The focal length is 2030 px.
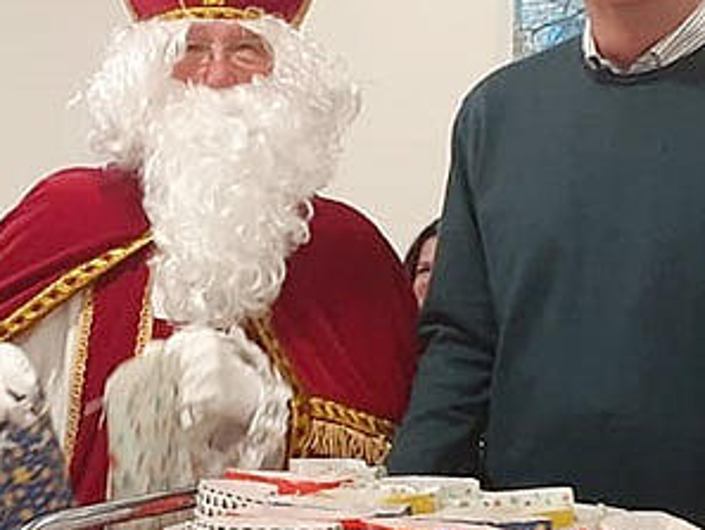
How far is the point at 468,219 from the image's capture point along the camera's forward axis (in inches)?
96.3

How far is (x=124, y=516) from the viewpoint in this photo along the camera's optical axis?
2.05m

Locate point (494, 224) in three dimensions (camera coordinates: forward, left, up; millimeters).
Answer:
(2389, -164, 46)

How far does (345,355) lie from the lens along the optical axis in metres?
2.52

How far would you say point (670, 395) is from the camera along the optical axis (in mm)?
2302

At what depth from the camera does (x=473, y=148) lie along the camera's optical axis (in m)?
2.45

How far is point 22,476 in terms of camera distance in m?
2.28

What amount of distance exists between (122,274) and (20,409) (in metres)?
0.28

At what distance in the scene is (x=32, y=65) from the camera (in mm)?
4895

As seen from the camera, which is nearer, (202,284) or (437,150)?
(202,284)

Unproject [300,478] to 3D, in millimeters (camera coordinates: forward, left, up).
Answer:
(1960, 50, -206)

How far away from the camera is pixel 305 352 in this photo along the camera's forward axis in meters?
2.51

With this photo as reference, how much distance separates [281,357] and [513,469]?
0.32 metres

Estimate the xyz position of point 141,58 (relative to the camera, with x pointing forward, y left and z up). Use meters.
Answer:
(2.59, 0.27, 0.26)

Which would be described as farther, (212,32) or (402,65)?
(402,65)

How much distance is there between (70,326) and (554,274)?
0.61 metres

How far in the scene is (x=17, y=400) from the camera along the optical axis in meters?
2.33

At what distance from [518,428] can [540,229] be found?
0.23 m

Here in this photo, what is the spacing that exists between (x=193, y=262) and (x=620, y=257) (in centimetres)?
51

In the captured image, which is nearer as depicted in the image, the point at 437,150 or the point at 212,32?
the point at 212,32

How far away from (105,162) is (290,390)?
1.37 feet
